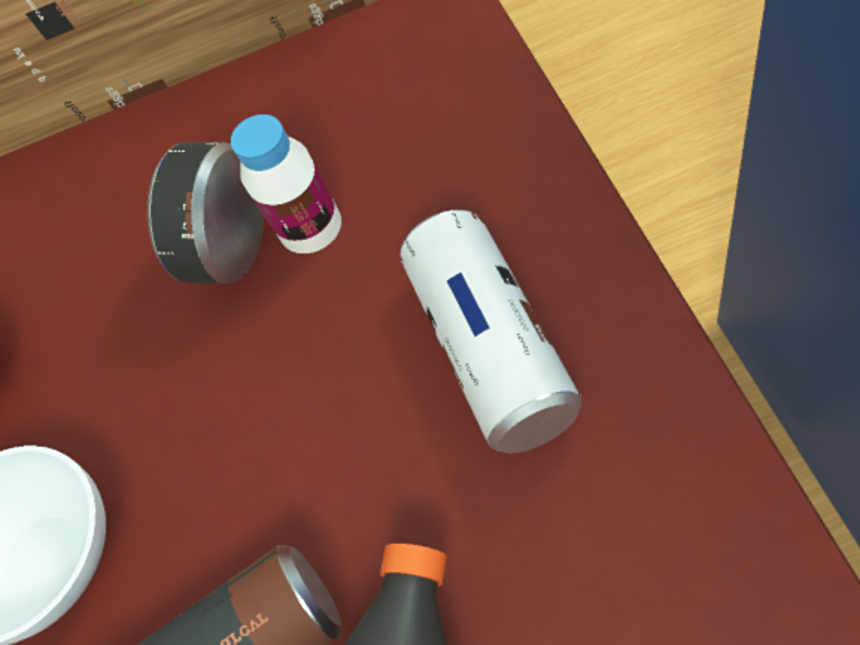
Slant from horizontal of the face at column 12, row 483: 54 degrees
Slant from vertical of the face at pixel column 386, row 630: 66 degrees
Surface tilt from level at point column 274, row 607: 13 degrees
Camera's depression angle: 60 degrees
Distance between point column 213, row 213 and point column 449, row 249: 140 mm
